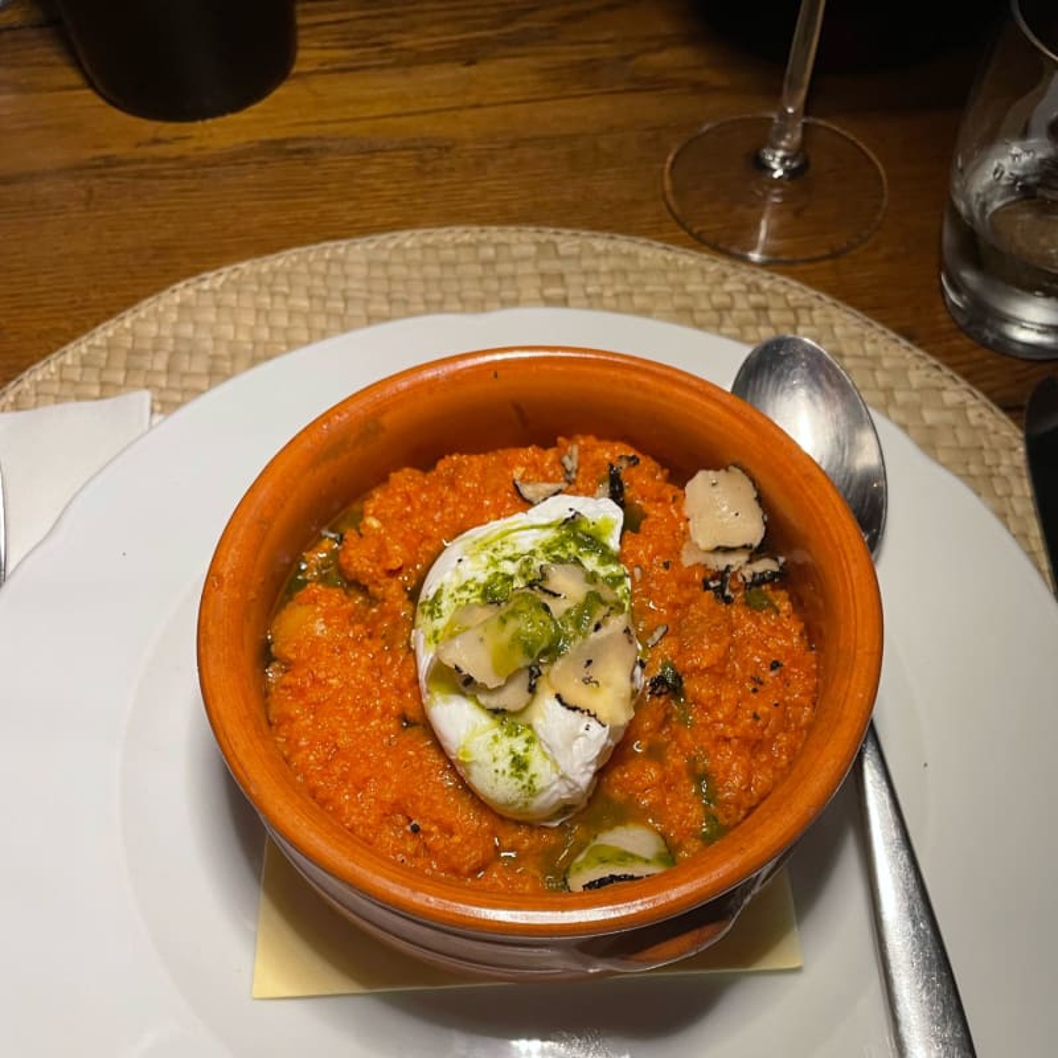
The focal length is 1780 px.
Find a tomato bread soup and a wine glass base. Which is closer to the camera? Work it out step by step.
Tomato bread soup: pixel (655, 607), depth ≈ 39.7 cm
Wine glass base: pixel (771, 201), depth ≈ 58.7 cm
Depths: 39.7 < 58.7
Answer: tomato bread soup
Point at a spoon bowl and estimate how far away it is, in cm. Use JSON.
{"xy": [821, 419], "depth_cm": 45.6}
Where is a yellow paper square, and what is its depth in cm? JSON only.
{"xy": [372, 964], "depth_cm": 38.3}
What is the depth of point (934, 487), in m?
0.441
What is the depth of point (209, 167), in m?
0.587
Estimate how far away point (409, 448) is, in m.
0.418
